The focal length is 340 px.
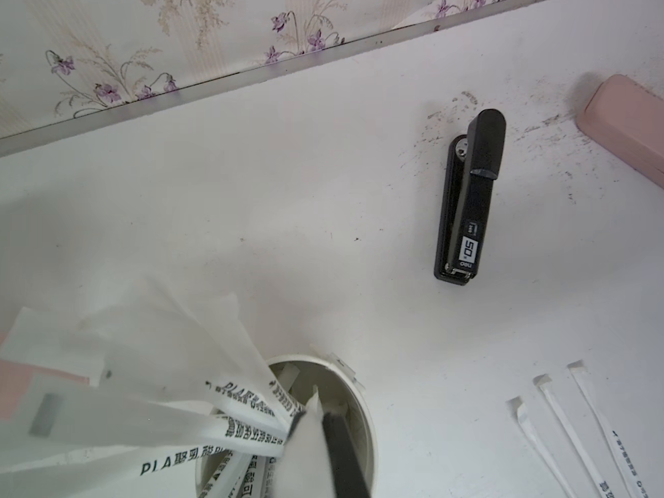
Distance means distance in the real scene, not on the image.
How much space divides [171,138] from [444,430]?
0.365 metres

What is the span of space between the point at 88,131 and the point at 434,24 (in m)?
0.424

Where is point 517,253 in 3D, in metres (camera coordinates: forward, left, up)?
(0.341, -0.184, -0.003)

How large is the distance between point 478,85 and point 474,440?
34.8cm

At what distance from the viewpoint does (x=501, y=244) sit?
13.48 inches

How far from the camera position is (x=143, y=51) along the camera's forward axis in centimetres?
33.4

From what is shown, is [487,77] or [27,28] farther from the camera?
[487,77]

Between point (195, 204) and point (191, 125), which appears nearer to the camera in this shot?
point (195, 204)

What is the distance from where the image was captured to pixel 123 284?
0.304 m

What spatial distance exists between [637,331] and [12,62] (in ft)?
2.043

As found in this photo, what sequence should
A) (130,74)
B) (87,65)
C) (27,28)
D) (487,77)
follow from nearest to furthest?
(27,28) < (87,65) < (130,74) < (487,77)

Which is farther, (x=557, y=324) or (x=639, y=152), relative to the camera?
(x=639, y=152)

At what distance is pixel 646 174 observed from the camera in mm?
374

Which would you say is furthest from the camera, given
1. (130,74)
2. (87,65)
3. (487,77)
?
(487,77)

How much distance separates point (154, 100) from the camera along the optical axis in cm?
37.4

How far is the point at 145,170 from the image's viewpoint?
1.099ft

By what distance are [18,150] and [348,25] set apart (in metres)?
0.378

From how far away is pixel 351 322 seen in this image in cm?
31.1

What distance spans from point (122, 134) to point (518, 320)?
426 mm

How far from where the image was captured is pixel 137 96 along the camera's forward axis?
1.224 feet

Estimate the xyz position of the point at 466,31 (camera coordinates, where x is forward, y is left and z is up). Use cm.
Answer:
(41.5, -16.5, 25.2)

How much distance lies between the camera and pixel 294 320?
30.7 centimetres

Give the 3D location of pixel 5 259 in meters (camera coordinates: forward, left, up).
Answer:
(0.302, 0.293, -0.008)
